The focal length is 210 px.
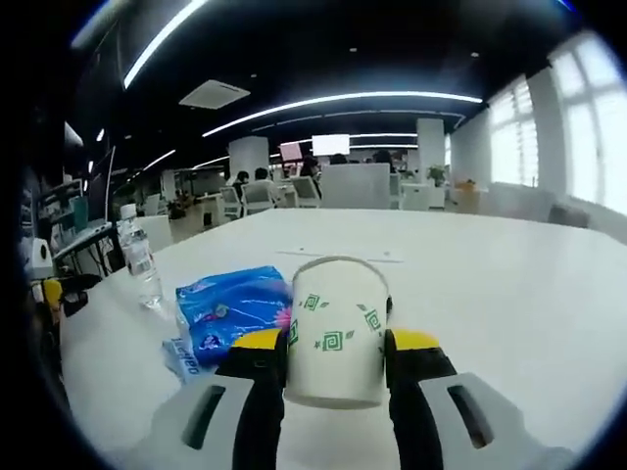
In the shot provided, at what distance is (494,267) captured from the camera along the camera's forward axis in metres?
0.338

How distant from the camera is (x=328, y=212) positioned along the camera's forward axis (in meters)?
0.974

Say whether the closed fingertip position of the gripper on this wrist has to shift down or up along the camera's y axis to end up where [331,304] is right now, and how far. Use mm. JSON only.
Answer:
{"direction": "up", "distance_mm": 22}

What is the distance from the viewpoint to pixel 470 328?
0.658 feet

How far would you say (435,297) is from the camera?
279 millimetres

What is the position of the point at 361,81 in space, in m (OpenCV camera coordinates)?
(0.539, -2.923, 3.003)

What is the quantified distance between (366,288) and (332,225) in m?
0.615

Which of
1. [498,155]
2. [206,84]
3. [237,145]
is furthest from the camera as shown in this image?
[237,145]

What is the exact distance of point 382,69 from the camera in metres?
2.556

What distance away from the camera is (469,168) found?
3808 mm

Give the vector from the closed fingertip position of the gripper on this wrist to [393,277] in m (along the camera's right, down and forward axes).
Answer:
(0.094, 0.011, 0.220)

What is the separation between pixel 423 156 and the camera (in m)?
4.824

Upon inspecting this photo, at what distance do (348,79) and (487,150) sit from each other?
3050mm

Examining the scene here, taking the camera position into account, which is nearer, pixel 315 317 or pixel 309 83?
pixel 315 317

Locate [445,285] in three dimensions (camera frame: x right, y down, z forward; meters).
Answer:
(0.188, 0.077, 0.305)

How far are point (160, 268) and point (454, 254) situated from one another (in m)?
0.739

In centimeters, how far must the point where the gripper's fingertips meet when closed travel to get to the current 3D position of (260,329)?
11.4

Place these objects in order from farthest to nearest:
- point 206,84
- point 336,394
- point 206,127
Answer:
1. point 206,127
2. point 206,84
3. point 336,394

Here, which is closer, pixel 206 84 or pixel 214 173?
pixel 206 84

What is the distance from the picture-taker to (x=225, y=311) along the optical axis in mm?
192

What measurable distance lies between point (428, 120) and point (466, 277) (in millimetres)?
5796

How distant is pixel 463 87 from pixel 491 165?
5.488 ft

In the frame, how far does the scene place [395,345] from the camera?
3.43 inches

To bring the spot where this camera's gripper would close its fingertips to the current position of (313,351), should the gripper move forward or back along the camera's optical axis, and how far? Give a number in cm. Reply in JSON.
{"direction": "back", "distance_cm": 4.0}

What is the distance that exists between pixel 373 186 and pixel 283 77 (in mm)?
3009

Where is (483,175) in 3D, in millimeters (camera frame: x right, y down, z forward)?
(3088, -1308, 3291)

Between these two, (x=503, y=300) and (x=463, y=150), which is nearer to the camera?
(x=503, y=300)
